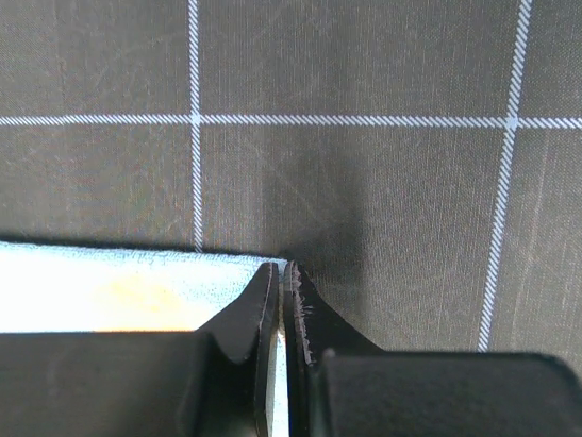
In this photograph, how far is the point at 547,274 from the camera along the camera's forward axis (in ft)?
0.44

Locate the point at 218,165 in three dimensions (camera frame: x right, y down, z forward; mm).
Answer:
(-26, -19, 151)

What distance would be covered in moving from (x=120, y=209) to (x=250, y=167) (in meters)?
0.06

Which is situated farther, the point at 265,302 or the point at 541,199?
the point at 541,199

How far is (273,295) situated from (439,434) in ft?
0.31

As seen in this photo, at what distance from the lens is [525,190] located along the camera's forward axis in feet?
0.43

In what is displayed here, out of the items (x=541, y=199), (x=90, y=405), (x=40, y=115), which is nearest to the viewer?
(x=90, y=405)

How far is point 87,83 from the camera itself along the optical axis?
155 mm

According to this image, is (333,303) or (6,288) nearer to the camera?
(333,303)

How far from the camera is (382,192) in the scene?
5.55 inches

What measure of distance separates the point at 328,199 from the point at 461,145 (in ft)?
0.15

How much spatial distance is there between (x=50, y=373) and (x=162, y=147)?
0.430ft

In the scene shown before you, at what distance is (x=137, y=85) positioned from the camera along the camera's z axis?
15.2cm

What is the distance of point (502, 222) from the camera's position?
0.14 meters

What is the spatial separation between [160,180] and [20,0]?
0.09 m

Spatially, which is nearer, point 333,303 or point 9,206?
point 333,303

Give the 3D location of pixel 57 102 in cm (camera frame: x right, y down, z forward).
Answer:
(-9.0, -4.5, 15.9)

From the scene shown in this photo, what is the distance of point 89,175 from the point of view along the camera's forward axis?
16.2 centimetres

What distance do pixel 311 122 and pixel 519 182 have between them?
0.228ft

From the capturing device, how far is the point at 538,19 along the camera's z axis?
123 millimetres

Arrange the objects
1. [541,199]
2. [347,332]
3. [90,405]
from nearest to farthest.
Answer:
[90,405]
[347,332]
[541,199]

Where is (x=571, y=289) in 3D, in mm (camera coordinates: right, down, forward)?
(91, 23, 134)

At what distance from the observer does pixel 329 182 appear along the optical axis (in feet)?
0.47
